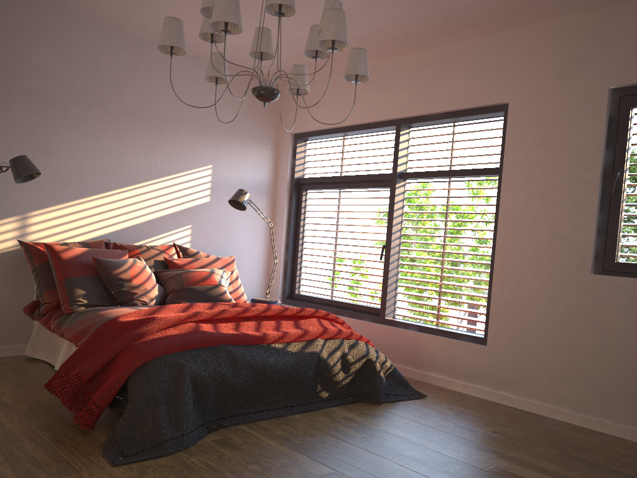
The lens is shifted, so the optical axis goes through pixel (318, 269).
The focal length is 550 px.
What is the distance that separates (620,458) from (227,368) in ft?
7.84

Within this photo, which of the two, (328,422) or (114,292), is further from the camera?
(114,292)

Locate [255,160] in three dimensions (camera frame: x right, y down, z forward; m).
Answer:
(-0.70, -1.21, 6.15)

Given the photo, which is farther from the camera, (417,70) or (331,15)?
(417,70)

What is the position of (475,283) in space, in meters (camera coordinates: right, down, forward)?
(1.33, 0.12, 4.68)

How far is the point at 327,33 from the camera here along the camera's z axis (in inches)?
108

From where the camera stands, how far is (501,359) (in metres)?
4.30

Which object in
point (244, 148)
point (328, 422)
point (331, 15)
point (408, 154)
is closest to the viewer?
point (331, 15)

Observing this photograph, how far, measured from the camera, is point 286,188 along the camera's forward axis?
6.25 metres

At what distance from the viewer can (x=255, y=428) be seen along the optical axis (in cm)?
329

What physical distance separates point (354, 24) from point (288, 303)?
9.96 feet

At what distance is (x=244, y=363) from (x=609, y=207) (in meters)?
2.69

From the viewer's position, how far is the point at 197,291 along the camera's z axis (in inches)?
181

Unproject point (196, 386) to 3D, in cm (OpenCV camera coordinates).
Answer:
(-69, 67, 312)

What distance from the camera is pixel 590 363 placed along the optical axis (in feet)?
12.5

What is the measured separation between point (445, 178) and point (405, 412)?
2.16 metres

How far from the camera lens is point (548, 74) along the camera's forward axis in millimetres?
4086

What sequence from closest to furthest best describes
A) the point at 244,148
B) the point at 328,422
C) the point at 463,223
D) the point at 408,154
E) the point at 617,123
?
the point at 328,422
the point at 617,123
the point at 463,223
the point at 408,154
the point at 244,148

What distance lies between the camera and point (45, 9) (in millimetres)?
4569

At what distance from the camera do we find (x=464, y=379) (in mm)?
4528

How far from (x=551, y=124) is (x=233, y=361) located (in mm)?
2856

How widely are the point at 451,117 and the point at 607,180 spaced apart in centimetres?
144
